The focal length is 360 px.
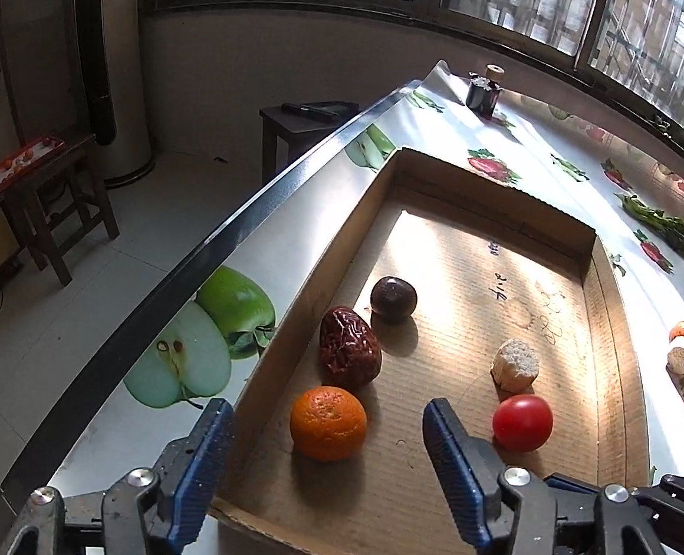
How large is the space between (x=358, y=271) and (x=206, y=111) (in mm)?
1717

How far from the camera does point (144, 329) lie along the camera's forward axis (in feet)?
0.551

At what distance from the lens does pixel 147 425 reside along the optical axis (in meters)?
0.134

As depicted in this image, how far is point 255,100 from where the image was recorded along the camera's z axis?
1470 mm

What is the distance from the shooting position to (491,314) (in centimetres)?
22.6

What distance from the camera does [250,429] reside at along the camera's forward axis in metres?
0.140

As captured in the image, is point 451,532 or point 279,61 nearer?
point 451,532

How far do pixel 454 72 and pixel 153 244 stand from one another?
4.323 feet

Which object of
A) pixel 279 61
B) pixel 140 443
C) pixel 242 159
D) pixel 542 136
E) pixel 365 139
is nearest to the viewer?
pixel 140 443

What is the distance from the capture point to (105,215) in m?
1.231

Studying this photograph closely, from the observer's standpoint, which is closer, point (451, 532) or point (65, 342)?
point (451, 532)

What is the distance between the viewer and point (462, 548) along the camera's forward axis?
0.408 feet

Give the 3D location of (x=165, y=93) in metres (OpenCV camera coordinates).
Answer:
(-0.903, -0.984, 1.561)

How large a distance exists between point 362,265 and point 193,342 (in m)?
0.121

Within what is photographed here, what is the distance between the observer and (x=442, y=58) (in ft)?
3.641

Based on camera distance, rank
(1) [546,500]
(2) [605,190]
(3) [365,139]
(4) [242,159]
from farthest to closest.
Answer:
1. (4) [242,159]
2. (2) [605,190]
3. (3) [365,139]
4. (1) [546,500]

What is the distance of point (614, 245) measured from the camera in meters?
0.343

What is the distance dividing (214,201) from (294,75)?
658 mm

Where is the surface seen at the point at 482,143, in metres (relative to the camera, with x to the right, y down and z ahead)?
(0.200, -0.195, 0.468)

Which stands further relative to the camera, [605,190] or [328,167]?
[605,190]

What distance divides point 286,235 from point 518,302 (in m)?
0.167

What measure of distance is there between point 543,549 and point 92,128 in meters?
1.934

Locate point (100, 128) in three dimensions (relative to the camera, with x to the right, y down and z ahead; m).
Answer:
(-1.124, -0.739, 1.334)
